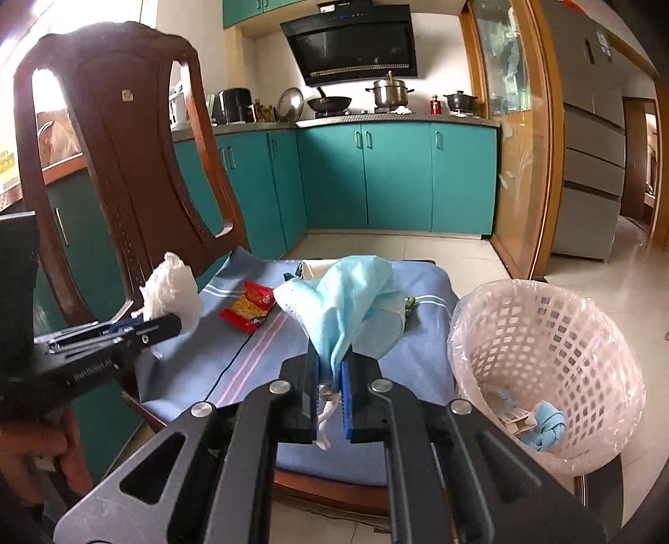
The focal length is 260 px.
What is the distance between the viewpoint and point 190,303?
0.18 meters

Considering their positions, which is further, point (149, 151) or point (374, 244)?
point (374, 244)

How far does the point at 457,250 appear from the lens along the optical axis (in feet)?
4.64

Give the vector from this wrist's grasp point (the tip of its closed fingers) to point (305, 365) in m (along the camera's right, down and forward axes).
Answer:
(-0.011, -0.001, -0.036)

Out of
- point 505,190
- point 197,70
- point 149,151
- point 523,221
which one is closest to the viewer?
point 149,151

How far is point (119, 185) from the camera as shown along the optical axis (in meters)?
0.26

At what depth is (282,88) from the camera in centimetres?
169.7

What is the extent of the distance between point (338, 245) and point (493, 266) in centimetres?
94.8

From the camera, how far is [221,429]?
61mm

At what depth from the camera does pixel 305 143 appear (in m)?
1.49

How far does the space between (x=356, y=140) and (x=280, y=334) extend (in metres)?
1.39

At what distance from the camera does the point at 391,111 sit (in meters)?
1.43

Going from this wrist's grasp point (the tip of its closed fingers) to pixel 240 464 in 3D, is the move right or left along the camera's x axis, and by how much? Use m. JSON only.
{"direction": "left", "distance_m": 0.022}

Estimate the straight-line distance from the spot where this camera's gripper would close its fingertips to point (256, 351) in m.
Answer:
0.23

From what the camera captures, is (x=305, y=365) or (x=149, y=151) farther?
(x=149, y=151)

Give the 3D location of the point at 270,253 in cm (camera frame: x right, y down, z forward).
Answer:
(-31.4, -9.2, 131.4)

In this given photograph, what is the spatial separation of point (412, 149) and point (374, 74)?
2.489ft

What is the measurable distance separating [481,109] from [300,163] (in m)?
1.38

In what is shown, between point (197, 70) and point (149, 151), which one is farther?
point (197, 70)

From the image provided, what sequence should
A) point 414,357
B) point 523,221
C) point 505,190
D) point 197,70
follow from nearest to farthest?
point 414,357, point 197,70, point 523,221, point 505,190

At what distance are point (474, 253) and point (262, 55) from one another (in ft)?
7.42

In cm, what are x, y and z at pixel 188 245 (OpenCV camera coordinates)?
(-24.4, -4.5, 39.2)

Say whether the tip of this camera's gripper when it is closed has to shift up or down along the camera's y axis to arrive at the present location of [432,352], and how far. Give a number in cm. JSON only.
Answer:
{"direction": "down", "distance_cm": 5.8}

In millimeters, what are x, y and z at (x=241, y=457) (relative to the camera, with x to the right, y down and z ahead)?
(-21, 44, 47)

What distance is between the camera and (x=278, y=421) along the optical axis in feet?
0.22

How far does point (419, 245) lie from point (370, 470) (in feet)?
4.81

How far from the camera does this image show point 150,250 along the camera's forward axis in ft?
1.04
